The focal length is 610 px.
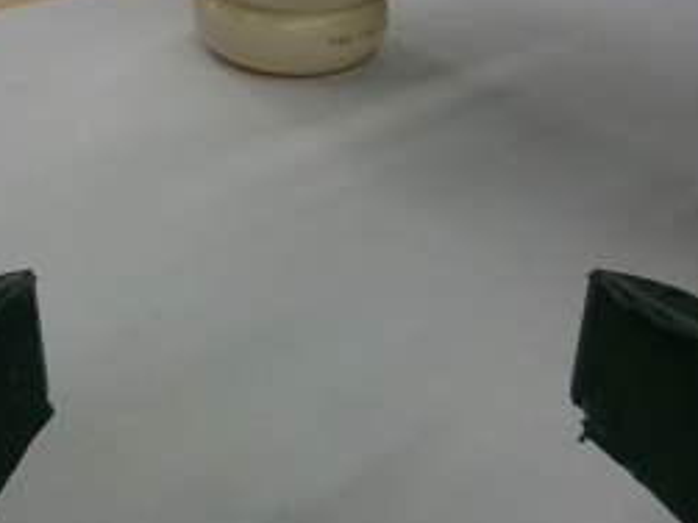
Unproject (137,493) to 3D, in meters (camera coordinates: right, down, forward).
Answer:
(-0.053, 0.059, 0.147)

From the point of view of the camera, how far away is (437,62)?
34.1cm

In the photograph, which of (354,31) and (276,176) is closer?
(276,176)

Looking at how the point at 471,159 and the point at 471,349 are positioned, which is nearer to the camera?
the point at 471,349

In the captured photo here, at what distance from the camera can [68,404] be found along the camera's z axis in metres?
0.16

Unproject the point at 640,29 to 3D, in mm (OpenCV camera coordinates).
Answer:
(181, -146, 405)

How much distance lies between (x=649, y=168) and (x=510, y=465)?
177 millimetres

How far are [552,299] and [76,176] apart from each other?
0.608 feet

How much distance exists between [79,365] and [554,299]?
0.521ft

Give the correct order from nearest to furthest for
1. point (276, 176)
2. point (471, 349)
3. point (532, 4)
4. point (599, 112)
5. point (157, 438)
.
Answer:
point (157, 438), point (471, 349), point (276, 176), point (599, 112), point (532, 4)

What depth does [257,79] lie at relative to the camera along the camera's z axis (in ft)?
1.00

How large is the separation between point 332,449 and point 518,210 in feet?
0.44

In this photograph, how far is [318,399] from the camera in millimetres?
176

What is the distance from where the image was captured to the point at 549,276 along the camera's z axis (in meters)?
0.23

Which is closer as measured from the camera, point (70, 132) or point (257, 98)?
point (70, 132)

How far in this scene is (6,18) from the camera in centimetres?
32.2

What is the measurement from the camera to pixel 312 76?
0.31m

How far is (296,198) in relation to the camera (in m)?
0.24

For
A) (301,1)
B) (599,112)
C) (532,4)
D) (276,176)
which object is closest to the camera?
(276,176)

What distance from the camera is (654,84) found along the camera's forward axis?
0.35 metres

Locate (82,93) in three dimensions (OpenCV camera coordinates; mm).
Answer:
(-128, -81, 274)

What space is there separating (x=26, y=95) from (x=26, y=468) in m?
0.19

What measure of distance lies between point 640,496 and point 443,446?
51 mm
